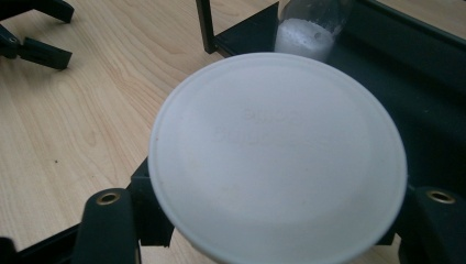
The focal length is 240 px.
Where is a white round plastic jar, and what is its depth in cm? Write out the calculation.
Location: (277, 154)
Opposite edges: (148, 158), (406, 158)
Size in the image = 406 − 148 = 258 px
Physical size ≈ 7.5 cm
Depth = focal length × physical size / size in the image = 240 × 7.5 / 258 = 7.0 cm
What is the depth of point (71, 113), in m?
0.229
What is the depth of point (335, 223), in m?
0.060
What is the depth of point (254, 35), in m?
0.265
